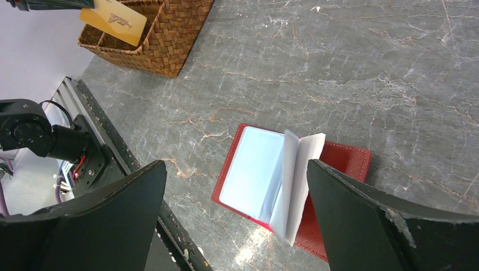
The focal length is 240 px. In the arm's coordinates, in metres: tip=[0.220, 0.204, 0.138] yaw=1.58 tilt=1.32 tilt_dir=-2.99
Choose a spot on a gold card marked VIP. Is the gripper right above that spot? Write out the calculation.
Gold card marked VIP: pixel (112, 17)
Going straight down, the gripper lands at: (299, 193)
Offset right in the image ≈ -0.232 m
Offset up in the image ≈ 0.272 m
Image right, in the arm's axes = (cos(yaw), sin(yaw)) = (cos(1.58), sin(1.58)) = (-0.009, 1.000)
Image up, in the arm's axes = (-sin(yaw), cos(yaw)) = (-1.000, -0.009)
Move = offset right × image right + offset up × image up = -0.232 × (-0.009, 1.000) + 0.272 × (-1.000, -0.009) = (-0.270, -0.234) m
New position = tip + move = (0.220, 0.204) + (-0.270, -0.234) = (-0.050, -0.030) m
Distance to move = √((-0.270)² + (-0.234)²) = 0.357 m
Lined up (within 0.02 m)? 0.357 ≥ 0.02, so no
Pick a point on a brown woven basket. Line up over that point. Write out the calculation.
Brown woven basket: pixel (175, 16)
Going straight down, the gripper lands at: (299, 193)
Offset right in the image ≈ -0.149 m
Offset up in the image ≈ 0.276 m
Image right, in the arm's axes = (cos(yaw), sin(yaw)) = (cos(1.58), sin(1.58)) = (-0.009, 1.000)
Image up, in the arm's axes = (-sin(yaw), cos(yaw)) = (-1.000, -0.009)
Move = offset right × image right + offset up × image up = -0.149 × (-0.009, 1.000) + 0.276 × (-1.000, -0.009) = (-0.275, -0.151) m
New position = tip + move = (0.220, 0.204) + (-0.275, -0.151) = (-0.055, 0.053) m
Distance to move = √((-0.275)² + (-0.151)²) = 0.314 m
Lined up already (within 0.02 m)? 0.314 ≥ 0.02, so no
